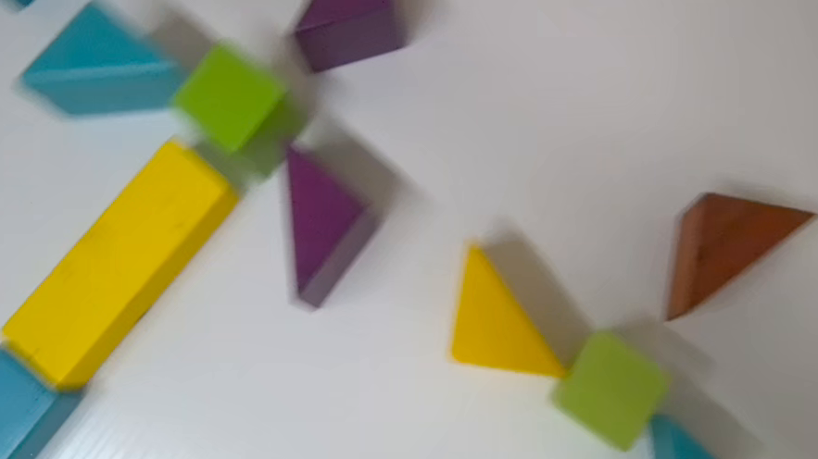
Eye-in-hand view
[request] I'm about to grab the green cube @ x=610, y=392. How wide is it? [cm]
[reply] About 3 cm.
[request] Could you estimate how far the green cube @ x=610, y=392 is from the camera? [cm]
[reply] About 21 cm.
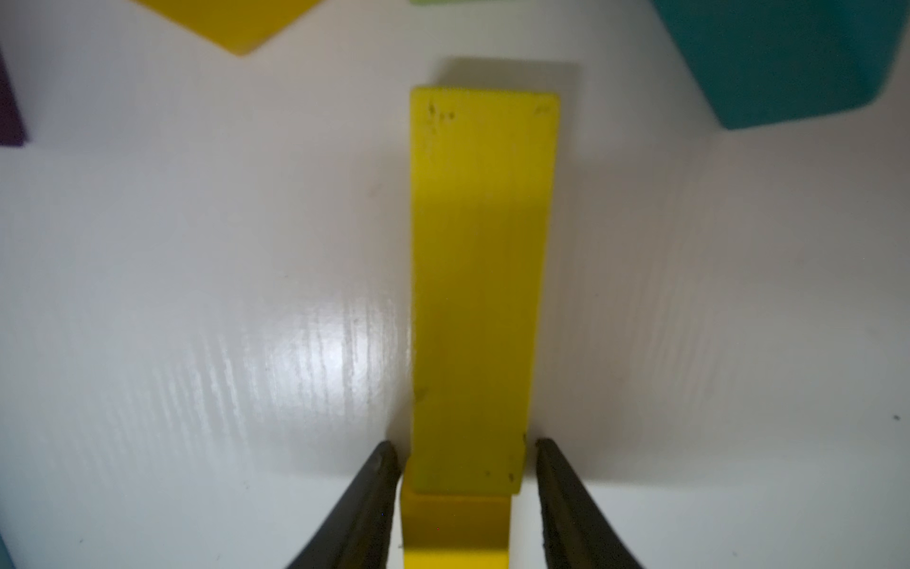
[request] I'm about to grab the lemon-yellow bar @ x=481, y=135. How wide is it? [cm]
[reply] About 3 cm.
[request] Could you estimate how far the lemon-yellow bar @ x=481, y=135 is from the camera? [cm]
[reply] About 6 cm.
